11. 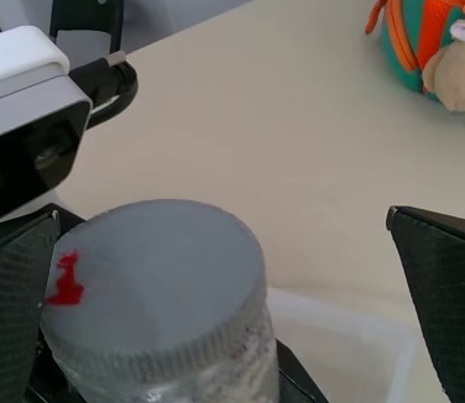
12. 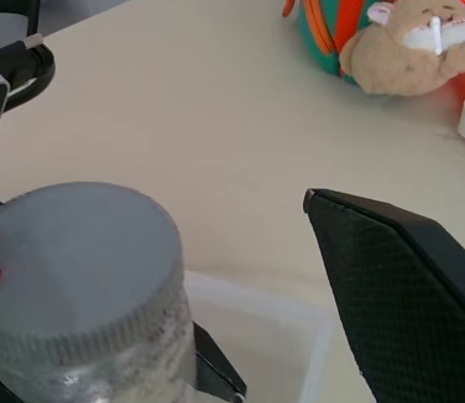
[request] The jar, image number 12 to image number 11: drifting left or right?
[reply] right
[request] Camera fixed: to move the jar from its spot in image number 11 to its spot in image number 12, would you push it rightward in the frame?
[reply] no
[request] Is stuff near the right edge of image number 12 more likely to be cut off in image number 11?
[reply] yes
